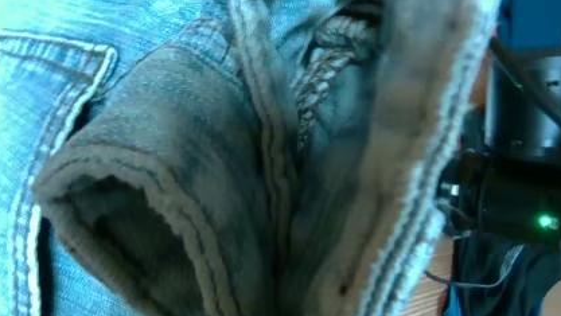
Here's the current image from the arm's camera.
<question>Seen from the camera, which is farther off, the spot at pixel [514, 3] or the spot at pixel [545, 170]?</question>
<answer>The spot at pixel [514, 3].</answer>
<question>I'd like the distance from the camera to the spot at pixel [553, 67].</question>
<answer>24cm.</answer>
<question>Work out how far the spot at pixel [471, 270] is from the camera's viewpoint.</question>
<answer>62cm.</answer>
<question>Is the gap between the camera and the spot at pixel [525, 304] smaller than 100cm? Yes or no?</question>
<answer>Yes.</answer>
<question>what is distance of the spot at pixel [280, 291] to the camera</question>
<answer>9cm.</answer>
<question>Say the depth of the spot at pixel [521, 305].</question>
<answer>67cm.</answer>
